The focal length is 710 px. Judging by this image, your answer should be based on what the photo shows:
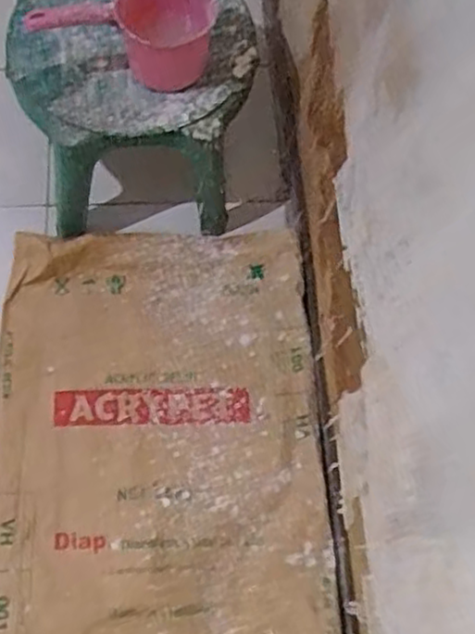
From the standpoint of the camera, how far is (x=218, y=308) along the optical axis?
1.173 meters

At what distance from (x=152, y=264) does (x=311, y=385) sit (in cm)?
32.0

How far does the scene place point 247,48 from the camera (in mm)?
1035

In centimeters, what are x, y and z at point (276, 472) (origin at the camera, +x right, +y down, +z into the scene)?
(5.6, 22.9, 108.4)

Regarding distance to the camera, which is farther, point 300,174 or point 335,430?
point 300,174

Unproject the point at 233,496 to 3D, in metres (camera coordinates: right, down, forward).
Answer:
(-0.007, 0.263, 1.071)

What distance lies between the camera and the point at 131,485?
106.3cm

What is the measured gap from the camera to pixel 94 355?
3.719 ft

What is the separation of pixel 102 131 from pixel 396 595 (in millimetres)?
691

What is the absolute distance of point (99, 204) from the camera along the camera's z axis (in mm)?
1228

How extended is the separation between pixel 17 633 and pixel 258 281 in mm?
634

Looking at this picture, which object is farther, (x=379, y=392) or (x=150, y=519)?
(x=150, y=519)

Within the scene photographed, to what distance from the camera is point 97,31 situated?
1007mm

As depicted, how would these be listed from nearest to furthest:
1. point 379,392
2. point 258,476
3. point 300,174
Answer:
1. point 379,392
2. point 258,476
3. point 300,174

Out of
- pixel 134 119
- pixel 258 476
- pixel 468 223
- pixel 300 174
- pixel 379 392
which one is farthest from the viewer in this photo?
pixel 300 174

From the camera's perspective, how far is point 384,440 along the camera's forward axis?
33.77 inches

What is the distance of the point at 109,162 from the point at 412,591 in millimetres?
770

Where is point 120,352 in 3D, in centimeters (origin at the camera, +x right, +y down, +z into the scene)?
(-18.9, 5.7, 114.2)

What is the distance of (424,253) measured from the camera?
2.325 ft

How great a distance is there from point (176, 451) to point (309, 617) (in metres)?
0.293

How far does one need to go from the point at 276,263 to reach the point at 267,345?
139 mm

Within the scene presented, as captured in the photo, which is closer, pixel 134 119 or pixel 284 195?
pixel 134 119

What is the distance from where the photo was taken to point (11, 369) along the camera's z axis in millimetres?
1118
